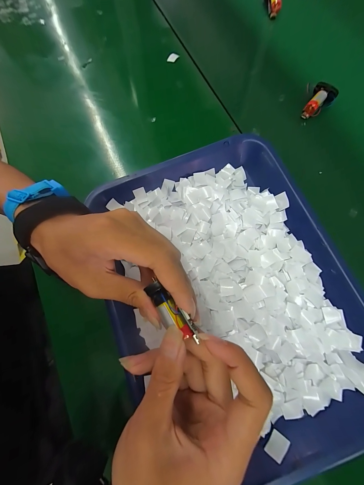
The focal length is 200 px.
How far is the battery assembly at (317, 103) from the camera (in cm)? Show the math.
Edge pixels: (325, 82), (305, 119)
Real size ≈ 6.1 cm
Apparent size = √((325 − 305)² + (119 − 82)²) = 42 px
Distance = focal length × real size / apparent size = 200 × 6.1 / 42 = 29.0 cm
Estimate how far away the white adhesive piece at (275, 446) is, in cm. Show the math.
Edge pixels: (282, 434), (270, 457)
Real size ≈ 2.4 cm
Apparent size = √((282 − 270)² + (457 − 434)²) = 26 px
Distance = focal length × real size / apparent size = 200 × 2.4 / 26 = 18.5 cm
